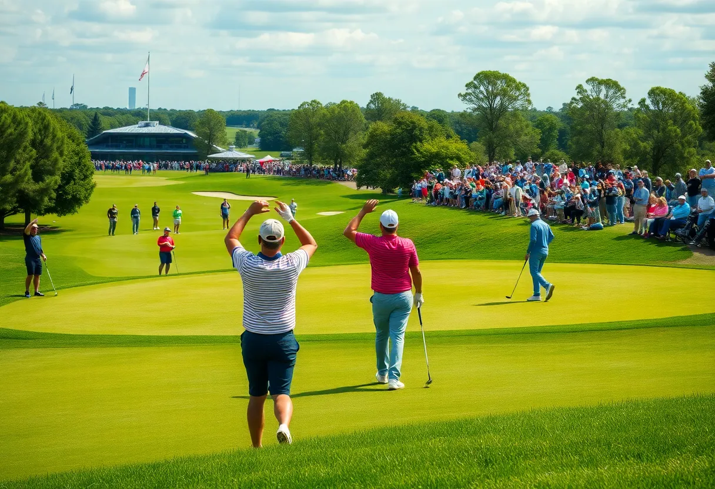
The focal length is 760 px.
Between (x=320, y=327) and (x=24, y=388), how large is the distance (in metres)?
5.64

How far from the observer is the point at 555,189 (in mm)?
34906

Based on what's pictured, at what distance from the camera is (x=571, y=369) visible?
1020cm

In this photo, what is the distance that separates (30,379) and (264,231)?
18.8 feet

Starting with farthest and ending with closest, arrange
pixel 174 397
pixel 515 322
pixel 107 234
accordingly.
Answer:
pixel 107 234, pixel 515 322, pixel 174 397

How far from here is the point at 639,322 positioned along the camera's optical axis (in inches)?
523

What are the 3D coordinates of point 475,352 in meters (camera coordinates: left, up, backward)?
(-1.80, -1.66, -11.59)

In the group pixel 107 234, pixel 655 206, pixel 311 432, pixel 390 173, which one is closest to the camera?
pixel 311 432

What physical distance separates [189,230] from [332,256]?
72.9 feet

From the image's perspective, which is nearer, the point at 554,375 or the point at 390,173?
the point at 554,375

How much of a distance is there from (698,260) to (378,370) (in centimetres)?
1799

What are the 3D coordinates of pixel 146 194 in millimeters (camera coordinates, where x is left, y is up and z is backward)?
(21456, 5117, -77125)

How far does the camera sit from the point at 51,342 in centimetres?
1380

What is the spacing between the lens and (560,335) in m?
12.7

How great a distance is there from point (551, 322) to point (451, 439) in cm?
815

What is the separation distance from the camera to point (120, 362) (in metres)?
11.8

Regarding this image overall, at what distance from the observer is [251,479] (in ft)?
18.2

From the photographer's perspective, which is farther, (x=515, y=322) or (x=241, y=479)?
(x=515, y=322)

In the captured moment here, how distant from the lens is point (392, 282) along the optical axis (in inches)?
394

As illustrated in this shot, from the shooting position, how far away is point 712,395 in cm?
800

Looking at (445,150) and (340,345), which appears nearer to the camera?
(340,345)

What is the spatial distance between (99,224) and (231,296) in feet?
147

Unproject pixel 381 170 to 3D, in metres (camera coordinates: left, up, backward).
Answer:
(-2.40, 7.32, -74.56)
